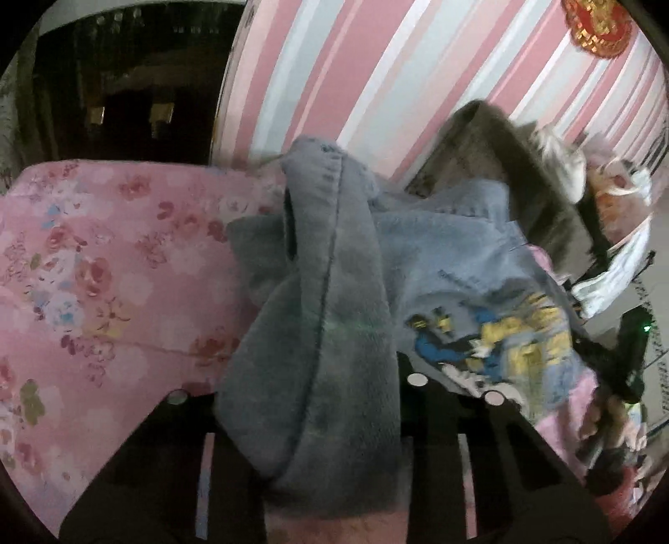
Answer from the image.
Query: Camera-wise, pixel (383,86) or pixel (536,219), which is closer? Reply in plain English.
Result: When pixel (383,86) and pixel (536,219) are compared by distance to the camera, the closer is pixel (536,219).
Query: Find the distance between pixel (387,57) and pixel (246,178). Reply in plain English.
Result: The 3D distance between pixel (387,57) and pixel (246,178) comes to 56.5 centimeters.
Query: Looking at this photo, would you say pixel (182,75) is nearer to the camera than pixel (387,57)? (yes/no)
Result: Yes.
